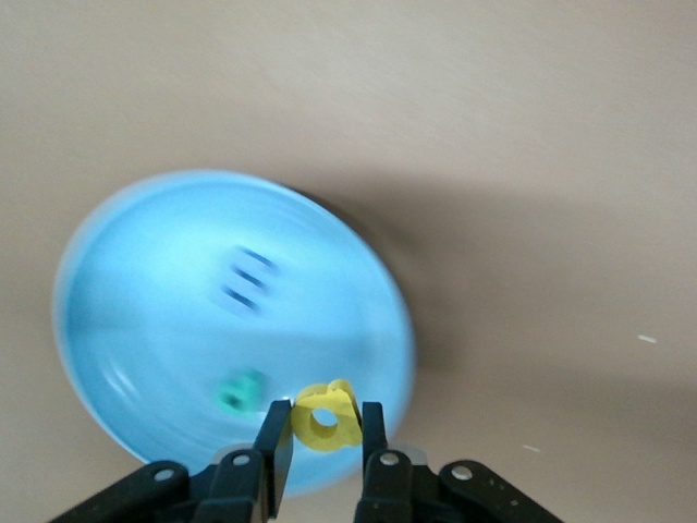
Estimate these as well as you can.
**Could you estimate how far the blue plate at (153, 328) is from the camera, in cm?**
24.9 cm

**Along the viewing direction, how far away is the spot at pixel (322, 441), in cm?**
15.6 cm

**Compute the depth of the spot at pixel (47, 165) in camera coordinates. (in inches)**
9.2 in

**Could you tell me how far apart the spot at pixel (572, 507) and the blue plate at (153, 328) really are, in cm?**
29.4 cm

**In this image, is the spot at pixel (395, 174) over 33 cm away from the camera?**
No

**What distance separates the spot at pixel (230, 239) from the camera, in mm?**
231 mm

